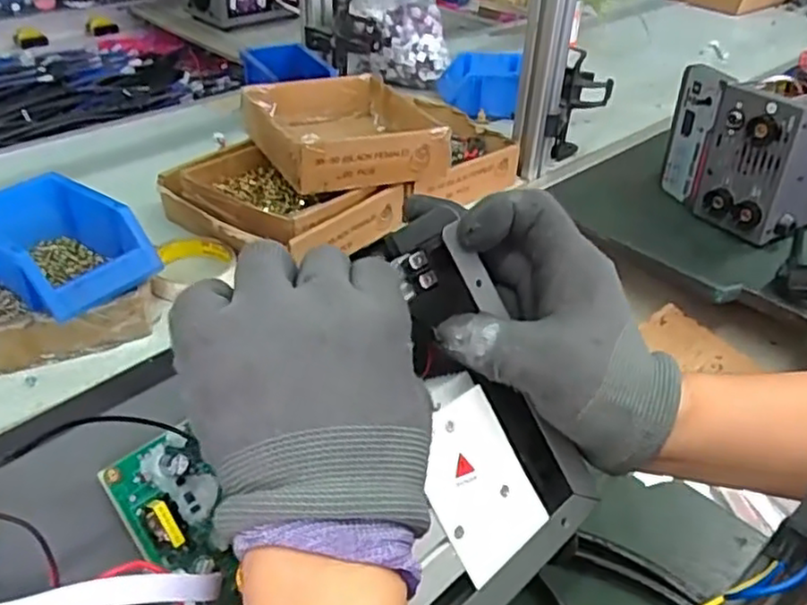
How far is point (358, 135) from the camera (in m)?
0.76
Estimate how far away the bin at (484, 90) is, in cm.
105.2
